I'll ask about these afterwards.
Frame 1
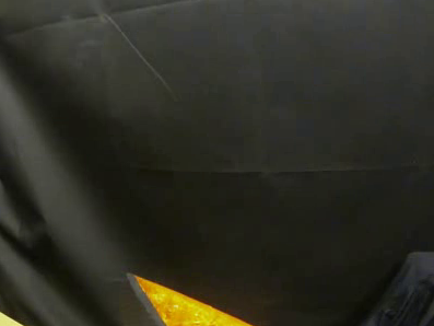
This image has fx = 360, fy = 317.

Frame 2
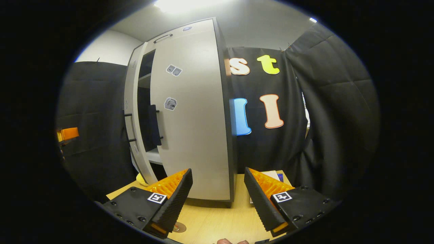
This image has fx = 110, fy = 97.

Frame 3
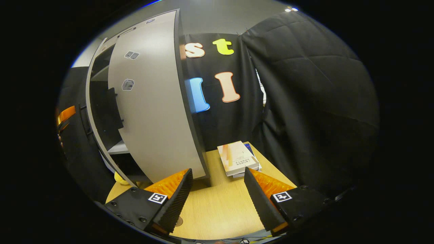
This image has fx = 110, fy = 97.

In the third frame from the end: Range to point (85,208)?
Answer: 786 mm.
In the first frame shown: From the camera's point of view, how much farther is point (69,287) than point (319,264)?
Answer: 170 mm.
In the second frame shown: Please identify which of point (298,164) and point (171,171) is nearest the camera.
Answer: Point (171,171).
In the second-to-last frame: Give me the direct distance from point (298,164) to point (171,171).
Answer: 1029 mm.
